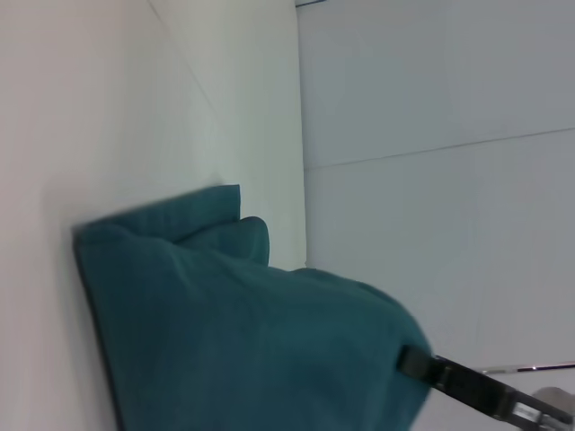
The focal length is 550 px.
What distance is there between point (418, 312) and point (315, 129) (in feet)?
1.272

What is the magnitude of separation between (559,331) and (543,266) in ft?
0.321

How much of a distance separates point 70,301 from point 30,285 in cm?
2.9

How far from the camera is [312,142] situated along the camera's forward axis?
1.022m

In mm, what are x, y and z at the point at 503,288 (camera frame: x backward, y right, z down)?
(-831, 334, 104)

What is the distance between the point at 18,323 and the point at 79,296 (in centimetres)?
4.5

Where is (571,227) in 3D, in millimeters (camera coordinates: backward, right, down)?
(-834, 437, 12)

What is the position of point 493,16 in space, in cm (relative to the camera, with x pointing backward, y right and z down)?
(-98.7, 37.8, -36.3)

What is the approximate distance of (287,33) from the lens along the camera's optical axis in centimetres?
99.7

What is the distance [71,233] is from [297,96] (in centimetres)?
81.0

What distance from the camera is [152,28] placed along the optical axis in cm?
40.0

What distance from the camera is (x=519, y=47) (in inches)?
37.46

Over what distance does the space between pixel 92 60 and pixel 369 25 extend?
0.860 meters

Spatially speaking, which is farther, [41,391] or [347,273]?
[347,273]

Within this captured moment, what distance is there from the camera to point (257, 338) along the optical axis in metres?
0.270

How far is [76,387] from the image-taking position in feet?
0.838

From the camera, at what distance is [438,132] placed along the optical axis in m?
0.941

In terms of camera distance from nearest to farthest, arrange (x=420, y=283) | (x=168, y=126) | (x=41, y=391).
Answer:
(x=41, y=391) < (x=168, y=126) < (x=420, y=283)

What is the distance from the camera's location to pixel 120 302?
277 mm

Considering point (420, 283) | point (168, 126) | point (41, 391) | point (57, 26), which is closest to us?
point (41, 391)

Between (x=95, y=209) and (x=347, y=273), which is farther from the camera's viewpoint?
(x=347, y=273)

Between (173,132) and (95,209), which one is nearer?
(95,209)

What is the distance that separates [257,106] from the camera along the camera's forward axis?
2.271 feet
